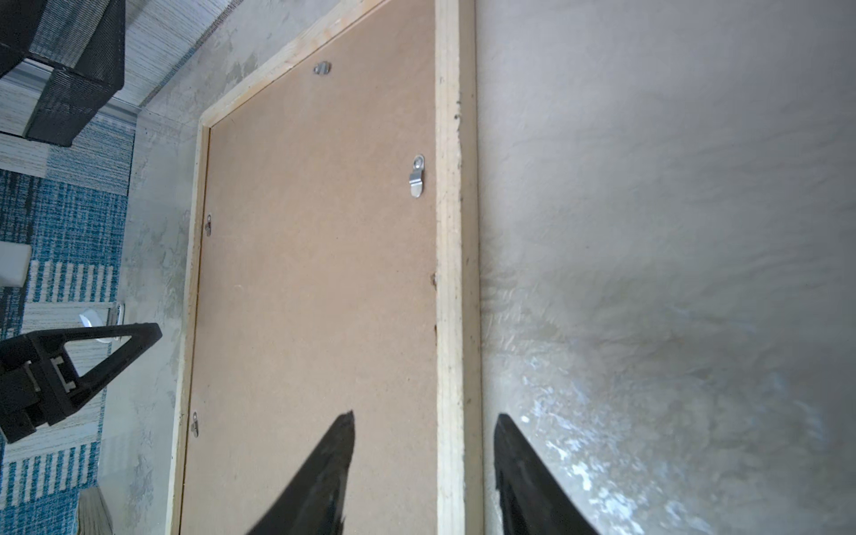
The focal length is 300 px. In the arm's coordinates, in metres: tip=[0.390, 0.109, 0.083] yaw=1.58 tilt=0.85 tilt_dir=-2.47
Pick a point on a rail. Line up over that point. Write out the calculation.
Rail: at (448, 232)
Going straight down, the gripper lands at: (496, 393)
Gap right in the picture ≈ -0.019 m
Gap up in the picture ≈ 0.077 m
Picture right, in the arm's axes = (cos(yaw), sin(yaw)) = (cos(1.58), sin(1.58)) = (-0.009, 1.000)
Picture up, in the arm's axes = (-sin(yaw), cos(yaw)) = (-1.000, -0.009)
Move = gap right × picture right + gap up × picture up = -0.019 × (-0.009, 1.000) + 0.077 × (-1.000, -0.009) = (-0.077, -0.020) m
Goal = tip + move = (0.390, 0.109) + (-0.077, -0.020) = (0.313, 0.089) m
Length of the move = √((-0.077)² + (-0.020)²) = 0.080 m
Already lined up (within 0.02 m)? 0.080 ≥ 0.02, so no
